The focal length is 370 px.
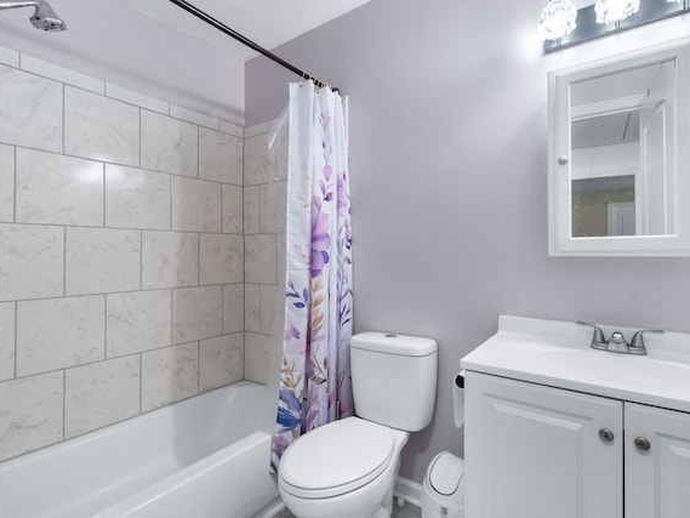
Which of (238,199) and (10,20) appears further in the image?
(238,199)

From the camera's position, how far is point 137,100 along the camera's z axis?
1908mm

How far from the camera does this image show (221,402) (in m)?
2.23

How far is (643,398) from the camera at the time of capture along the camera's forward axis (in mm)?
907

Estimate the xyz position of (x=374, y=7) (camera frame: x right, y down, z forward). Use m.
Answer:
(0.15, -1.27, 1.87)

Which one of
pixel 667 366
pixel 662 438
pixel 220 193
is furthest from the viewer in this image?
pixel 220 193

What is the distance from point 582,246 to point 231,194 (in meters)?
1.92

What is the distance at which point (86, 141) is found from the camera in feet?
5.64

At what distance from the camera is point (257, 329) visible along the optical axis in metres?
2.38

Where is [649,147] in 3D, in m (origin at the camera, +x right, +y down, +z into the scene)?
(1.02, -0.37, 1.22)

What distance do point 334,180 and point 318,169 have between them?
0.11m

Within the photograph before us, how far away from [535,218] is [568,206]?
0.13 meters

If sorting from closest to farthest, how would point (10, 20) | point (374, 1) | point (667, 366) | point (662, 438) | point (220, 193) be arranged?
point (662, 438) → point (667, 366) → point (10, 20) → point (374, 1) → point (220, 193)

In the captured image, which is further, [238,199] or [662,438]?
[238,199]

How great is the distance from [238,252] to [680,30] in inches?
89.4

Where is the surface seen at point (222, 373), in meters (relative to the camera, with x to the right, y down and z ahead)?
(-0.75, 0.70, 2.31)

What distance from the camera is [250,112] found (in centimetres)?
245

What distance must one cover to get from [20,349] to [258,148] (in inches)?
61.8

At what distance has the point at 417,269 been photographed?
174 cm

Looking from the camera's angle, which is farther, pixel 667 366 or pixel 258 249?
pixel 258 249

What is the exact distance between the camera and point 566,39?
1364mm

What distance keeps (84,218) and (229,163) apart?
0.90 metres

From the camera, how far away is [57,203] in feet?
5.37
